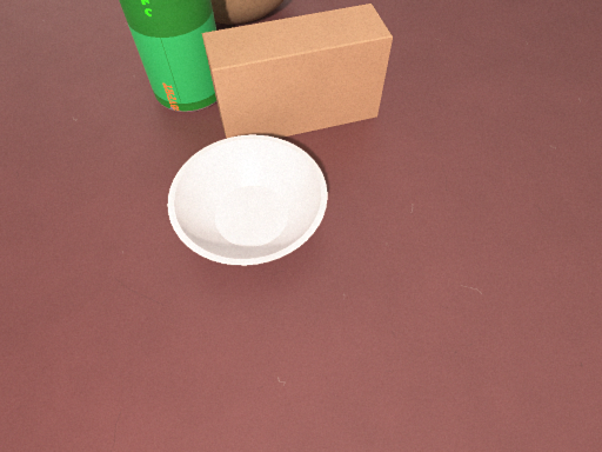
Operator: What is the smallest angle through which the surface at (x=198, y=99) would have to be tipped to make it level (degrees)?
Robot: 90
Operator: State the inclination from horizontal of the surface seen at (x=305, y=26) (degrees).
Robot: 0
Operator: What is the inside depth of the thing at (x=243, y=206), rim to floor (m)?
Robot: 0.02
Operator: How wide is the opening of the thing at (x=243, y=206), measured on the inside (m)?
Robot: 0.08
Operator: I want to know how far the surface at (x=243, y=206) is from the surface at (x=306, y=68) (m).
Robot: 0.09
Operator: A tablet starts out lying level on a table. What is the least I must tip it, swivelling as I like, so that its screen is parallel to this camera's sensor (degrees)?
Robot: 32
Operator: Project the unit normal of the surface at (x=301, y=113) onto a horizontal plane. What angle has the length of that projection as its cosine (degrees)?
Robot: 0
